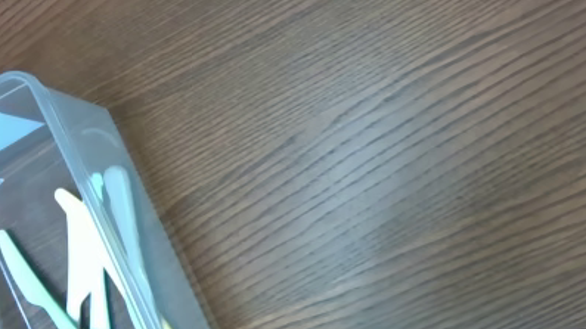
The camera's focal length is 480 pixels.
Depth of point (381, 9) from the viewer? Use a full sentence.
The camera sees point (381, 9) at a depth of 37.8 centimeters.
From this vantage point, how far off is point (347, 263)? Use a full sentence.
Point (347, 263) appears at a camera distance of 38.0 centimeters.
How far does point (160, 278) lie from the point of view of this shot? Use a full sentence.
The photo places point (160, 278) at a depth of 42.0 centimeters.
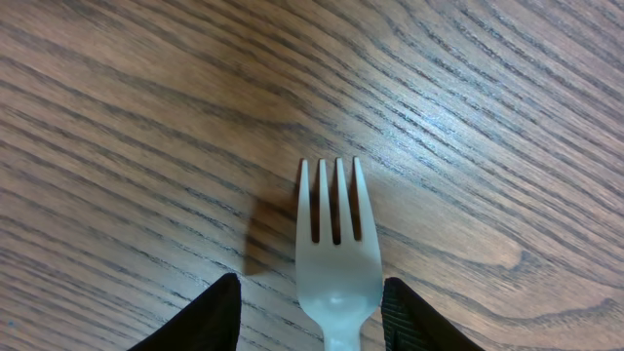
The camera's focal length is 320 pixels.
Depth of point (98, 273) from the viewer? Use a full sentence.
The camera sees point (98, 273) at a depth of 10.7 centimeters.
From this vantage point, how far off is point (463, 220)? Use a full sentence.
Point (463, 220) appears at a camera distance of 10.2 centimeters.
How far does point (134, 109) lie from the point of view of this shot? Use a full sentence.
The photo places point (134, 109) at a depth of 9.4 centimeters.
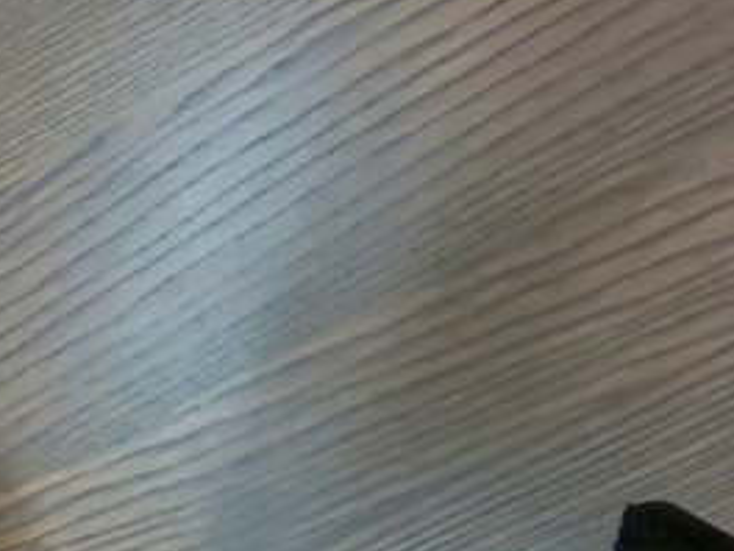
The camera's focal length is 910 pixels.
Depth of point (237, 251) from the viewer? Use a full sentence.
The camera sees point (237, 251) at a depth of 37.9 centimeters.
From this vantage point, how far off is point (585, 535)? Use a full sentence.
Point (585, 535) appears at a camera distance of 39.3 centimeters.
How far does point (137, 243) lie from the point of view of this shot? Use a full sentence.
The photo places point (137, 243) at a depth of 37.6 centimeters.
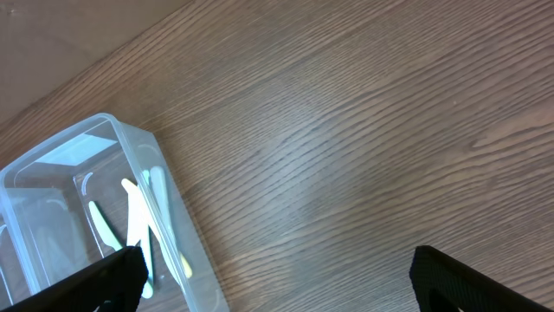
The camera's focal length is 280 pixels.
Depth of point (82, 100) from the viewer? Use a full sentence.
The camera sees point (82, 100) at a depth of 46.0 centimeters.
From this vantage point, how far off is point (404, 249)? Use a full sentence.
Point (404, 249) appears at a camera distance of 35.8 centimeters.
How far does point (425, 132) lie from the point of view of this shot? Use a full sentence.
The photo places point (425, 132) at a depth of 35.9 centimeters.
